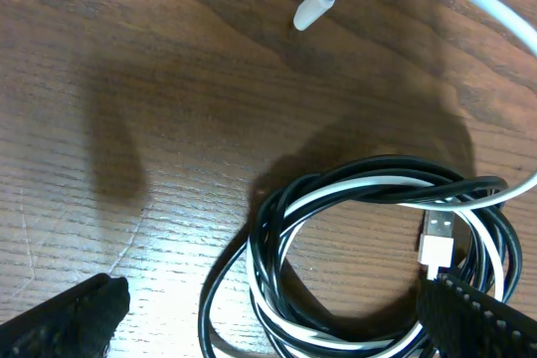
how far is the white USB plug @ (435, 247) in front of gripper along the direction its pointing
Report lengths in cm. 4.7 centimetres
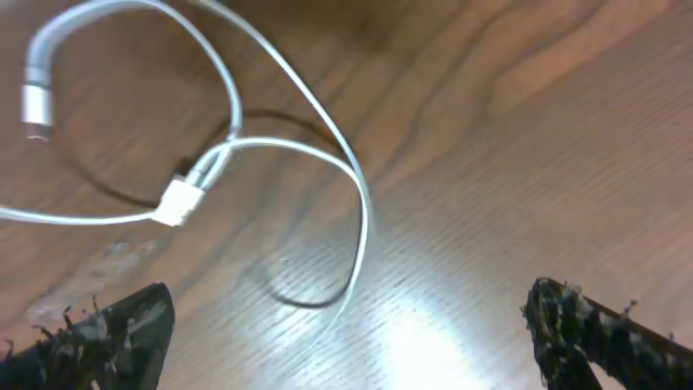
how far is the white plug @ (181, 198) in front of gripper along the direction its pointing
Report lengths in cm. 8.6 centimetres
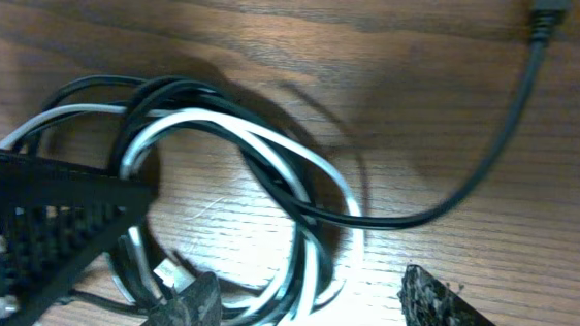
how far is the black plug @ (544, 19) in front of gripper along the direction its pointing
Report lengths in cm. 5.5 centimetres
